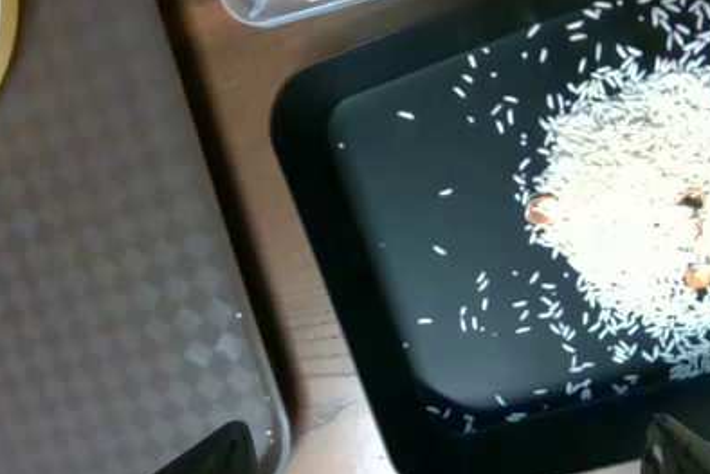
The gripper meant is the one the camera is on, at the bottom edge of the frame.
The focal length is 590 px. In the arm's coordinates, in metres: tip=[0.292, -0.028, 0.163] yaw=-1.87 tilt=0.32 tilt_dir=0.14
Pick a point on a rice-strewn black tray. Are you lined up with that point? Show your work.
Rice-strewn black tray: at (456, 382)
Spot straight below the gripper: (493, 281)
Gap right in the picture ≈ -0.016 m
Gap up in the picture ≈ -0.050 m
Picture right, in the arm's axes = (cos(yaw), sin(yaw)) = (cos(-1.87), sin(-1.87)) = (-0.295, -0.956)
Picture up, in the arm's axes = (-sin(yaw), cos(yaw)) = (0.956, -0.295)
Move = gap right × picture right + gap up × picture up = -0.016 × (-0.295, -0.956) + (-0.050) × (0.956, -0.295) = (-0.043, 0.030) m
New position = tip + move = (0.292, -0.028) + (-0.043, 0.030) = (0.249, 0.002) m
Length of the move = √((-0.043)² + 0.030²) = 0.052 m
Lined up (within 0.02 m)? 0.052 ≥ 0.02, so no
